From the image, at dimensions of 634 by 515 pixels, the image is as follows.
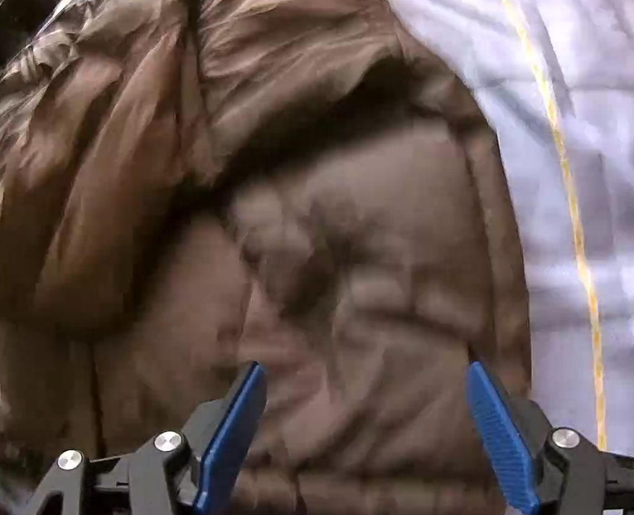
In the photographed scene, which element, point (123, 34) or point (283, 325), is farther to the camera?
point (123, 34)

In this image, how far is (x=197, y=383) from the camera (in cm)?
19.0

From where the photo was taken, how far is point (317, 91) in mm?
190

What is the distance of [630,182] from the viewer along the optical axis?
0.156 m

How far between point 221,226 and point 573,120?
22.1cm

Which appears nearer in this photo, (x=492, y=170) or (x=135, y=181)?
(x=492, y=170)

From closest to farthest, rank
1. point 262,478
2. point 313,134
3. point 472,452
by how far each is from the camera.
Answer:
point 472,452, point 262,478, point 313,134

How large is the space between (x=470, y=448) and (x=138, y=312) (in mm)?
204

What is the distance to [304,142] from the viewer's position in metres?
0.198

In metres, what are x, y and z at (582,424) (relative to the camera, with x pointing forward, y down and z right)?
(0.133, 0.083, 0.127)

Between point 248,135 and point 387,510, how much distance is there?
0.208 meters

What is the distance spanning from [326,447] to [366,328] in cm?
6.2

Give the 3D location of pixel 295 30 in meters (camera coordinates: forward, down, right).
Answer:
(0.206, -0.145, -0.018)

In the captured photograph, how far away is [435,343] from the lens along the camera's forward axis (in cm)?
14.5

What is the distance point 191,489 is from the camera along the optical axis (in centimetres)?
6.3

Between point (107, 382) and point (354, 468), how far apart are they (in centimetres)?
17.6

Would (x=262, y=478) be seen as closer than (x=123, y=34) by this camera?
Yes

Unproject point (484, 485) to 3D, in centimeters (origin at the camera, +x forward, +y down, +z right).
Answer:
(13.1, 10.4, 7.2)

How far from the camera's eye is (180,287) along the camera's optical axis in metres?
0.208

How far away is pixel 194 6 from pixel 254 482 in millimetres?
338

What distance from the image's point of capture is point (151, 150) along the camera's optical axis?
201 mm

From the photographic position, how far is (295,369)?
16.8 centimetres

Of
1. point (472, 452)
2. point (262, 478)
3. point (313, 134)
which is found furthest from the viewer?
point (313, 134)
